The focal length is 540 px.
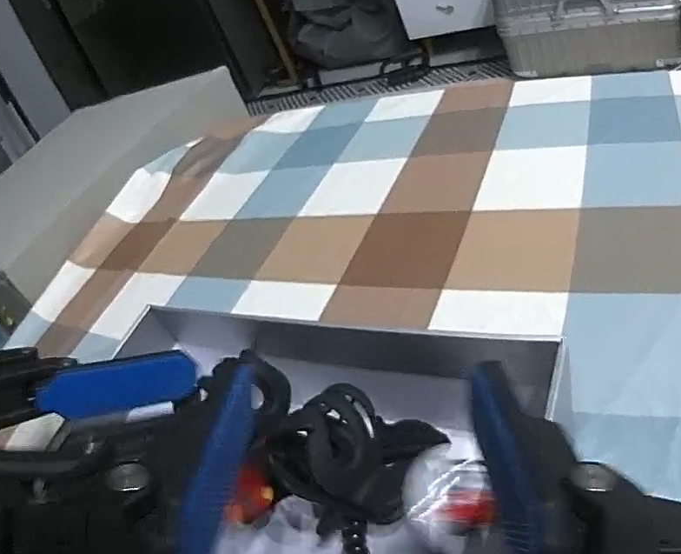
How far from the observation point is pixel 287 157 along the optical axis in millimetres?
449

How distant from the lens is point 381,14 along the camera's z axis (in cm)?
169.0

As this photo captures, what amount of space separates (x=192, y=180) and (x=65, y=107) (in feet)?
8.701

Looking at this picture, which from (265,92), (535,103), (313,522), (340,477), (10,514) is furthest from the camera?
(265,92)

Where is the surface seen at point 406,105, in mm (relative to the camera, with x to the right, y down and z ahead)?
(56, -145, 438)

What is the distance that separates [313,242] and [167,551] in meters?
0.280

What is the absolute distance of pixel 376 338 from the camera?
0.176 meters

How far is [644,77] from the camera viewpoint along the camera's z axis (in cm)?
33.4

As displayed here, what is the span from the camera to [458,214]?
0.306m

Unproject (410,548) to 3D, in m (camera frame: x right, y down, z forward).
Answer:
(0.024, 0.097, 0.173)

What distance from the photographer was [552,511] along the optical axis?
0.072 m

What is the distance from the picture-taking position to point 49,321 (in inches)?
15.82

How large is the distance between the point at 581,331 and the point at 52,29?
2.816m

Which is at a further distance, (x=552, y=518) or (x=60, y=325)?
(x=60, y=325)

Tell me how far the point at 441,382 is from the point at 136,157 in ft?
1.454

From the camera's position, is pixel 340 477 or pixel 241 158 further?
pixel 241 158

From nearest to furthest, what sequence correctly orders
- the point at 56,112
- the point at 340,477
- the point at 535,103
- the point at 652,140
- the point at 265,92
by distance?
1. the point at 340,477
2. the point at 652,140
3. the point at 535,103
4. the point at 265,92
5. the point at 56,112

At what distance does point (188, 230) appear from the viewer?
418mm

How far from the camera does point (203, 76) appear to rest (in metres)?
0.601

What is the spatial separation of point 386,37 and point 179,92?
129.0 cm

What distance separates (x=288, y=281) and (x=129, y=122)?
1.284 feet

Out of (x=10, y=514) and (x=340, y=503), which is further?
(x=340, y=503)

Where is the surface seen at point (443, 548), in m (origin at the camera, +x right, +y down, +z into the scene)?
(0.032, 0.087, 0.153)
